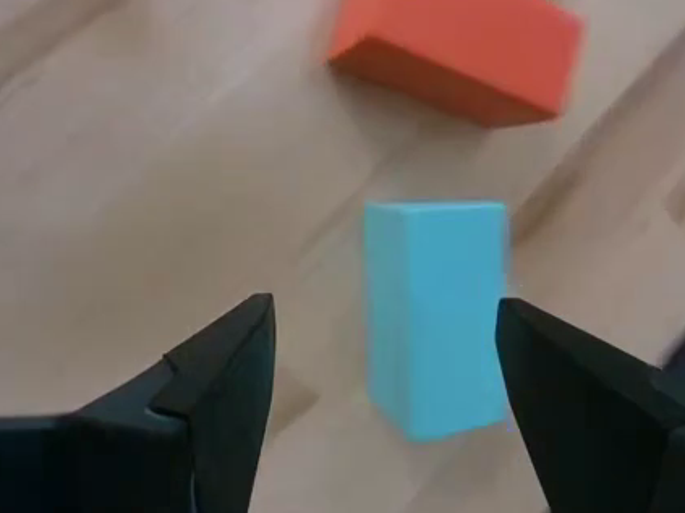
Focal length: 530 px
What offset, measured in the gripper's frame, separates the fingertips from the red block at (x=455, y=28)? Roughly is fine. Reply in plain English.
Answer: Looks like 15 millimeters right, 59 millimeters up and 44 millimeters forward.
How far do I shift left or right to line up with the cyan block at (x=438, y=313)? Roughly is fine. Reply in plain English.
Answer: Roughly 11 millimeters right.
How far does the hand have to reach forward to get level with the cyan block at (x=438, y=313)? Roughly is fine. Reply in plain English.
Answer: About 23 millimeters.
